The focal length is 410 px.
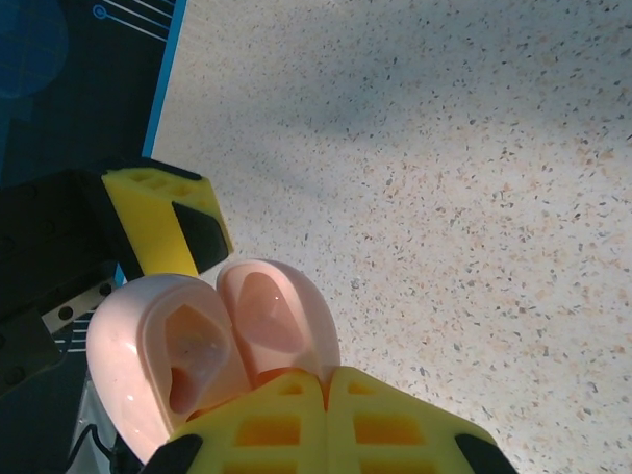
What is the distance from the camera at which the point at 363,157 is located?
28.5 centimetres

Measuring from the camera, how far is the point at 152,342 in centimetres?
9.3

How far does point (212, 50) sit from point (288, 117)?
20.8 centimetres

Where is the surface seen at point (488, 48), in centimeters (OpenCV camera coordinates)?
(9.6, -10.5, 22.4)

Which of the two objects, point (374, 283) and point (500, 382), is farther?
point (374, 283)

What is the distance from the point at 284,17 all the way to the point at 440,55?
19.7 cm

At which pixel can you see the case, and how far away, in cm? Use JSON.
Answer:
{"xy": [184, 354], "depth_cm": 10.1}

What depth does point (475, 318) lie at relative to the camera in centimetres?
21.1

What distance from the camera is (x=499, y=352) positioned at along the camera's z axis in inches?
7.88

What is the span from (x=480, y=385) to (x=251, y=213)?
9.86 inches

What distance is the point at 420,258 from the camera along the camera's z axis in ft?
0.79

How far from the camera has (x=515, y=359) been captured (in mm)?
194

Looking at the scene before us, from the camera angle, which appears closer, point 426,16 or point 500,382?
point 500,382

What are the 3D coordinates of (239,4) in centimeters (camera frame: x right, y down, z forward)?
(-8.5, -26.0, 45.4)

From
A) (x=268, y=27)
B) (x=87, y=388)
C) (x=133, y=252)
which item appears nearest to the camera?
(x=133, y=252)

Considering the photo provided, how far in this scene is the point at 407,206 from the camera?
253mm

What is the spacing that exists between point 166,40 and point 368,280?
1.900ft

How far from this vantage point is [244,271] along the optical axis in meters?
0.10
